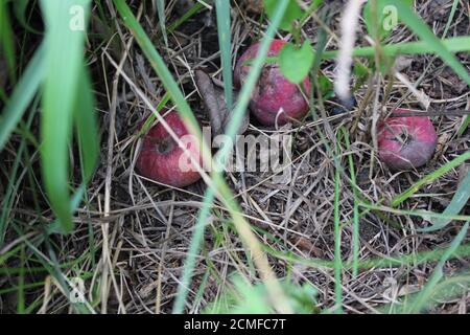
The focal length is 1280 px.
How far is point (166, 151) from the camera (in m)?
1.149
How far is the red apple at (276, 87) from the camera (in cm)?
115.1
